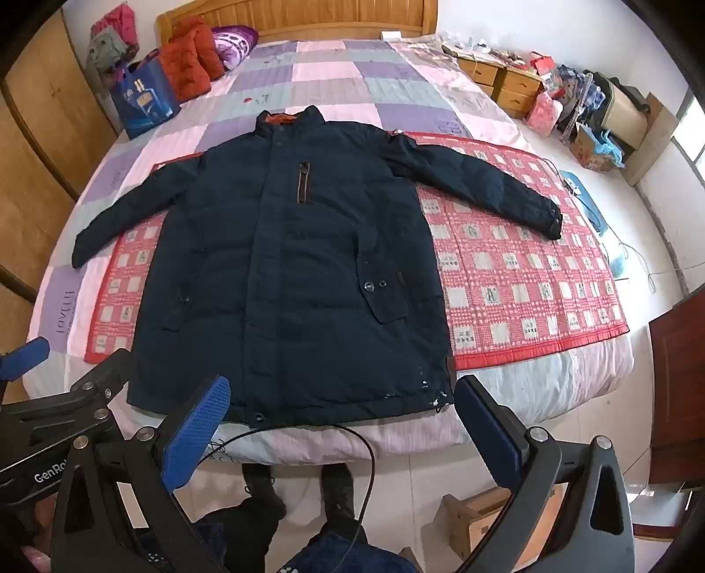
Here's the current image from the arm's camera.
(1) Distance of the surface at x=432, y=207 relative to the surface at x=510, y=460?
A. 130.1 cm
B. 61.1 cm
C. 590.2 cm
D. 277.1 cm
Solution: B
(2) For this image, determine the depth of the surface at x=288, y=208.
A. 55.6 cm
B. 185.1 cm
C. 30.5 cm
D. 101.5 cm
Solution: A
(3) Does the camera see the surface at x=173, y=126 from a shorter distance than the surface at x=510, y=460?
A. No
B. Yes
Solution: A
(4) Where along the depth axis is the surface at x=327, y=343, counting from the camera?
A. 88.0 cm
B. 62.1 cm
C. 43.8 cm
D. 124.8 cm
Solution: C
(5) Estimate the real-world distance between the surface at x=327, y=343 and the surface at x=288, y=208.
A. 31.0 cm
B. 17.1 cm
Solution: A
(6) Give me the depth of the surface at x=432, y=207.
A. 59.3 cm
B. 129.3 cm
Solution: A
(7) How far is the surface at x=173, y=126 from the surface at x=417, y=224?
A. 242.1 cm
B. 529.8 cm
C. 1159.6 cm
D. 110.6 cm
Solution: D
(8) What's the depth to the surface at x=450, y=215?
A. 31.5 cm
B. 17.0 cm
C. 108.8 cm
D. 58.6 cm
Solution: D
